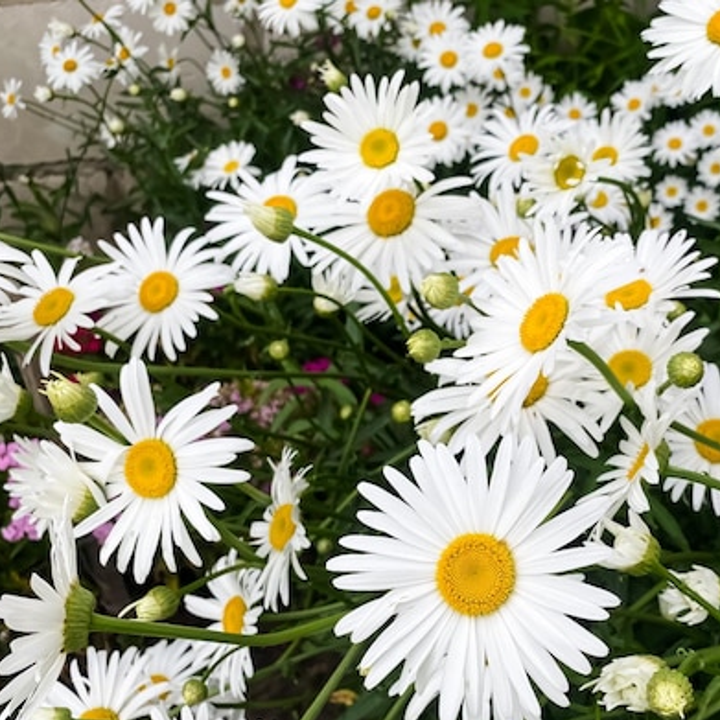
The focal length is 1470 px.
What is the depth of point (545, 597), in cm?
40.2
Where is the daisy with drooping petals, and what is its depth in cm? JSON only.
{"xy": [474, 586], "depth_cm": 40.6}
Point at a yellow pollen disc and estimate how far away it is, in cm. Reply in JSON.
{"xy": [476, 573], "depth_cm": 40.7}
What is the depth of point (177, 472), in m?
0.459
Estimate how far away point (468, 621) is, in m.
0.405
